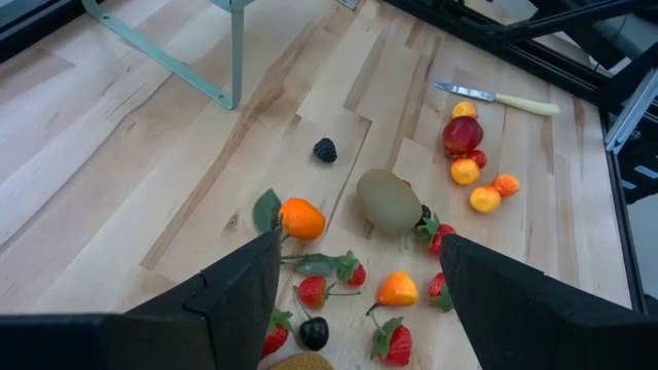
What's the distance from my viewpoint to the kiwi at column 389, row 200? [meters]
0.319 metres.
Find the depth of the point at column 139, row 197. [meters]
0.295 metres.
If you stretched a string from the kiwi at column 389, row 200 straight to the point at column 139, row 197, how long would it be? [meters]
0.228 metres.
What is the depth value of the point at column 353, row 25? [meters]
0.512 metres.
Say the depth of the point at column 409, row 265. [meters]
0.333 metres.
